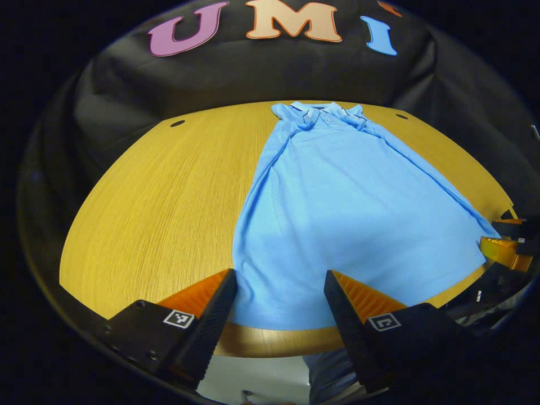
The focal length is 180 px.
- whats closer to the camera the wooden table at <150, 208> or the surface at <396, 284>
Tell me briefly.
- The surface at <396, 284>, by the look of it.
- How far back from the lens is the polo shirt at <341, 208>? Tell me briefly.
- The depth is 19 centimetres.
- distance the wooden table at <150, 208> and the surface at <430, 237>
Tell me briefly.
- Best guess: 37 centimetres.
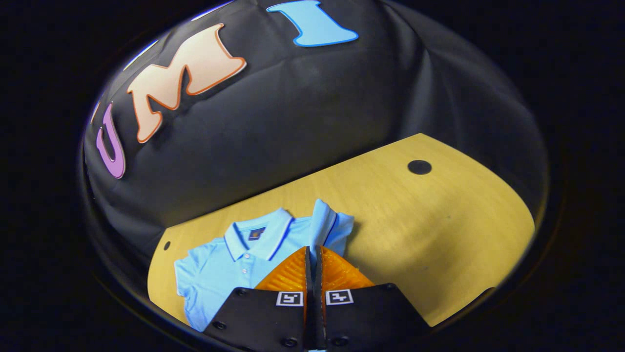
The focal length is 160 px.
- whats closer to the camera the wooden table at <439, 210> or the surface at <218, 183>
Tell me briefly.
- The wooden table at <439, 210>, by the look of it.
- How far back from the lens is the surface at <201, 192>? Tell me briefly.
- The depth is 37 centimetres.
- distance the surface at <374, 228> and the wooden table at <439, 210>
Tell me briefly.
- Best guess: 12 centimetres.
